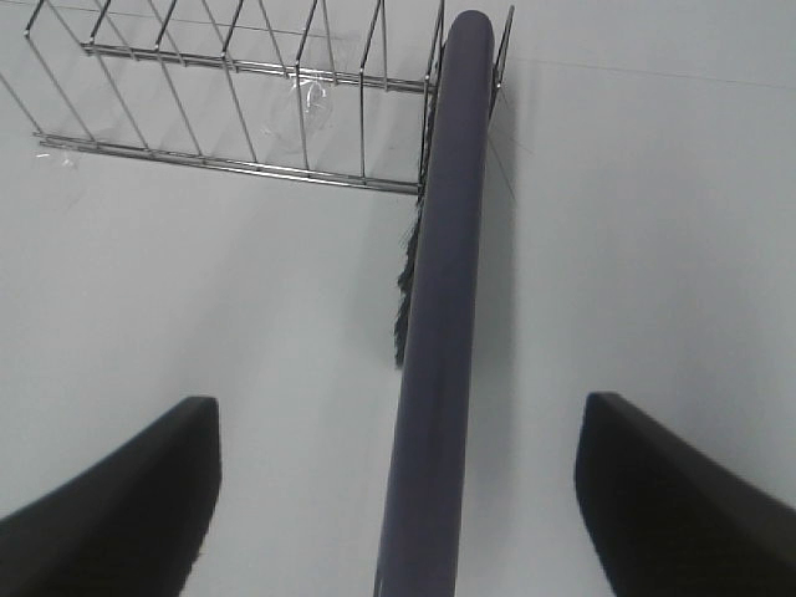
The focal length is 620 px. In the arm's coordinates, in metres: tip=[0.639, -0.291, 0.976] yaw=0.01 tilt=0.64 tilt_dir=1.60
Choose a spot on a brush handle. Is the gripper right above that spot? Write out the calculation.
Brush handle: pixel (443, 300)
Going straight down, the gripper lands at: (394, 446)
Error right in the picture ≈ 0.022 m
Error up in the picture ≈ 0.063 m
Picture right, in the arm's axes = (cos(yaw), sin(yaw)) = (cos(0.01), sin(0.01)) = (1.000, 0.010)
Picture up, in the arm's axes = (-sin(yaw), cos(yaw)) = (-0.010, 1.000)
Move = error right · picture right + error up · picture up = 0.022 · (1.000, 0.010) + 0.063 · (-0.010, 1.000) = (0.021, 0.063) m
Target = tip + move = (0.639, -0.291) + (0.021, 0.063) = (0.660, -0.228) m
Length of the move = √(0.021² + 0.063²) = 0.066 m
Lined up (within 0.02 m)? 0.066 ≥ 0.02, so no
